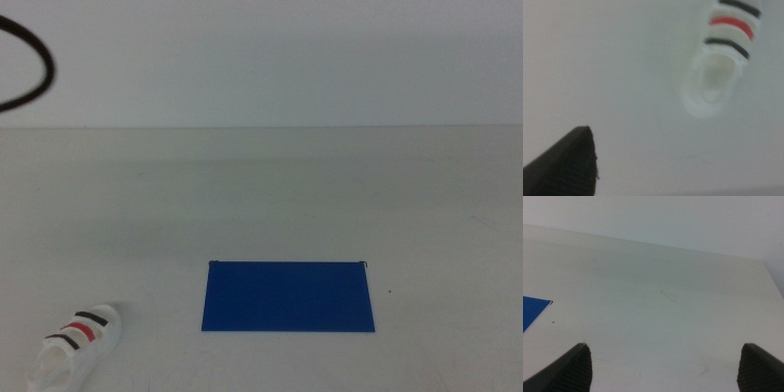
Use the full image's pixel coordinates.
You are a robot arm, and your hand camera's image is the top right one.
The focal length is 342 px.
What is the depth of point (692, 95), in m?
0.32
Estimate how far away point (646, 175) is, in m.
0.32
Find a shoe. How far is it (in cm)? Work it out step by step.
Location: (721, 48)
Endpoints: (699, 42), (749, 58)
Apparent size = sqrt((749 - 699)^2 + (58 - 42)^2) = 52 px
Actual size ≈ 4.8 cm
Distance from the camera = focal length * actual size / apparent size = 342 * 4.8 / 52 = 31.6 cm
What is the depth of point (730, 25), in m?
0.30
